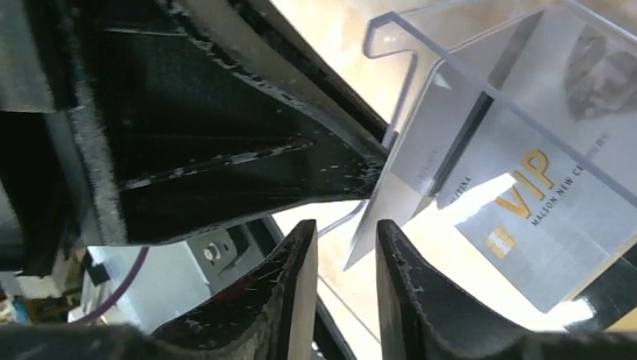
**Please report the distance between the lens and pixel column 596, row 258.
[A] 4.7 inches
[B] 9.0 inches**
A

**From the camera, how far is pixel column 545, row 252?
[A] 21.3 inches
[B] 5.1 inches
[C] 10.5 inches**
B

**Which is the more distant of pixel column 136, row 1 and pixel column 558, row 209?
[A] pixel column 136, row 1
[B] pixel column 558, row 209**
B

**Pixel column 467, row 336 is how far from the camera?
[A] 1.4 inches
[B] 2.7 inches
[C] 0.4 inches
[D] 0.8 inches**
B

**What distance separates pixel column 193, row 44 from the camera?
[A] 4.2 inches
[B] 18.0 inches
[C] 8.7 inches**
A

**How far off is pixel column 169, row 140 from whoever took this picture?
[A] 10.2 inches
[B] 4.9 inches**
B

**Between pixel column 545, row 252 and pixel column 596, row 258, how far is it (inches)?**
0.5 inches

